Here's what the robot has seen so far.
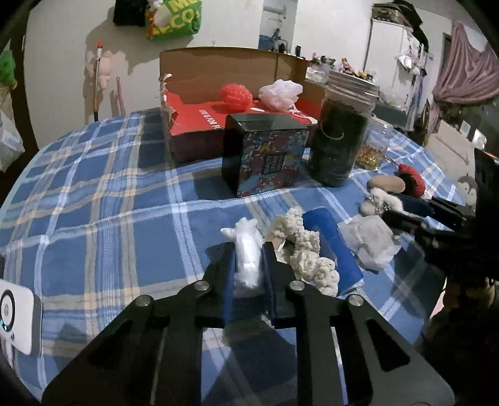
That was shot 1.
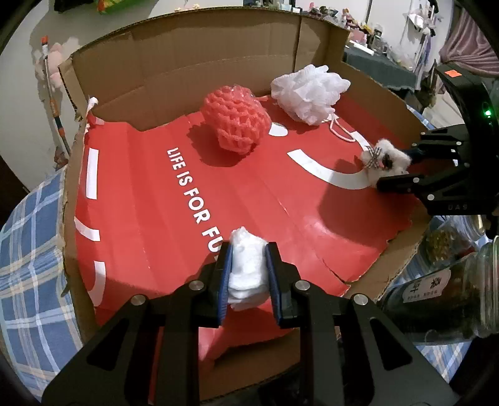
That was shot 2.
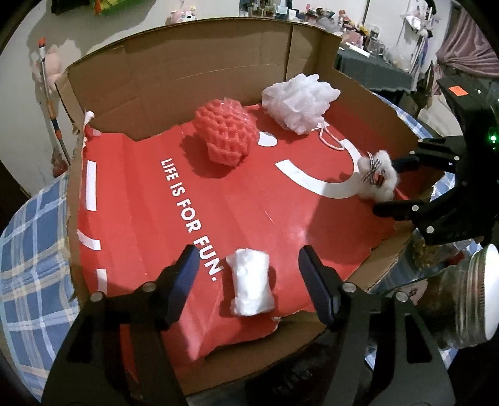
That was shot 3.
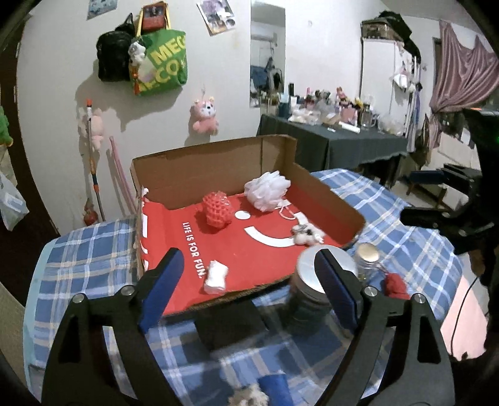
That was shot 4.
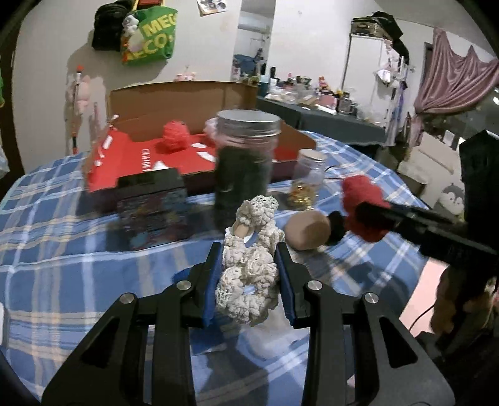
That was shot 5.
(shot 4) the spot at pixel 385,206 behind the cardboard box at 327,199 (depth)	6.6 centimetres.
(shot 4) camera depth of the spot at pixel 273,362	17.0 centimetres.
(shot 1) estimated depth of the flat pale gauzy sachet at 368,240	13.8 centimetres.
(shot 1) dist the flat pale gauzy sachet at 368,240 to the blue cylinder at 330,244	4.2 centimetres.
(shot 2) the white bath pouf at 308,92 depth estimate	18.8 centimetres.
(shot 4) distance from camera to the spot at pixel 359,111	132.2 centimetres.
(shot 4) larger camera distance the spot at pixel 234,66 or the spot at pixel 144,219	The spot at pixel 234,66.
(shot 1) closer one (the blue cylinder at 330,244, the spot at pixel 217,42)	The blue cylinder at 330,244.
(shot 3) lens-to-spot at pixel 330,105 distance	26.9 centimetres.
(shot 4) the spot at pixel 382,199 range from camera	45.4 centimetres.
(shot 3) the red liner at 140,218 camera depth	14.9 centimetres.
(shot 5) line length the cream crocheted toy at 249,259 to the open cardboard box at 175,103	41.9 centimetres.
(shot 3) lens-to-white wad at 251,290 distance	11.6 centimetres.
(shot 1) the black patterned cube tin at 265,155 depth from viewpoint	15.9 centimetres.
